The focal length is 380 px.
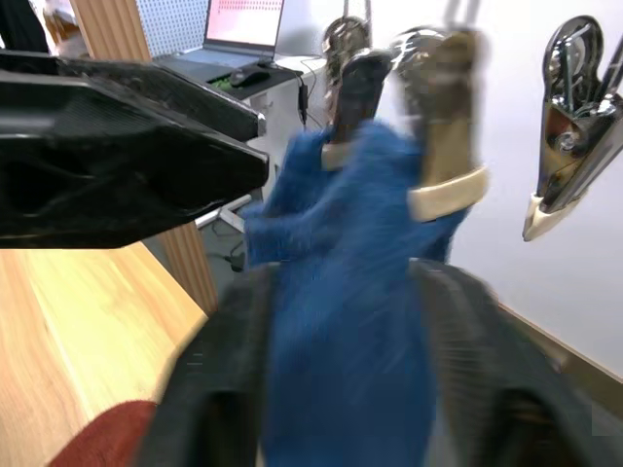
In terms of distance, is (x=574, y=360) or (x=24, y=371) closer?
(x=24, y=371)

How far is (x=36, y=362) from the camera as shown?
29.9 centimetres

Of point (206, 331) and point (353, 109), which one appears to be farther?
point (353, 109)

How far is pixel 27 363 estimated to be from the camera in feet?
0.981

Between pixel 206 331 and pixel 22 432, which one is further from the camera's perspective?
pixel 22 432

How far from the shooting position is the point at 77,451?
0.235m

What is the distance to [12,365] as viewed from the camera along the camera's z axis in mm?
299

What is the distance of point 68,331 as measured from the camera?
1.061 feet

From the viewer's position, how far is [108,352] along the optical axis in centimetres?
30.2

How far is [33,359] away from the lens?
0.991ft

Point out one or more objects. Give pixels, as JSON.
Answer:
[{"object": "blue sock", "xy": [342, 322]}]

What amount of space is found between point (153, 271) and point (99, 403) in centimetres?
13.6

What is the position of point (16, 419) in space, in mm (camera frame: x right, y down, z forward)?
(-207, 133, 263)

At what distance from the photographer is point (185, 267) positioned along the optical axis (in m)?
0.484

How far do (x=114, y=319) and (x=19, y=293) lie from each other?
12.0 cm

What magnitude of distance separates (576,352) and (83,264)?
1007 millimetres

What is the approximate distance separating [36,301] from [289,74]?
82.9 centimetres

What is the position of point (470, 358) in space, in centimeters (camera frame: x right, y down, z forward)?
(2.8, 2.3, 6.8)
